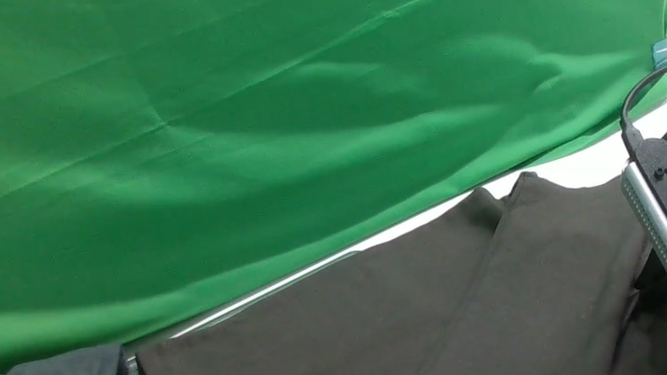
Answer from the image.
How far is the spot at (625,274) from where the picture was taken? Maybe 23.2 in.
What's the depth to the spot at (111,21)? I'd say 22.6 in.
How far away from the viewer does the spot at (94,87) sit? The camera is 23.1 in from the spot at (94,87).
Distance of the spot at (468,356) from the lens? Its depth is about 22.0 in.
